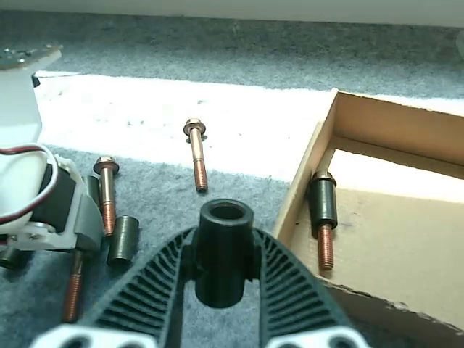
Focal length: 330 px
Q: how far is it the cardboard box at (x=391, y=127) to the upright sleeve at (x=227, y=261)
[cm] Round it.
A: 21 centimeters
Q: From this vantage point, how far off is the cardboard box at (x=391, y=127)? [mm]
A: 265 millimeters
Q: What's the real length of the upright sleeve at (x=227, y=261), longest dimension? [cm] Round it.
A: 4 centimeters
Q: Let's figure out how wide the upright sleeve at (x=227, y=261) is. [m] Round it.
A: 0.02 meters
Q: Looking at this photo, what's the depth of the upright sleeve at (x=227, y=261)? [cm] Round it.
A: 11 centimeters
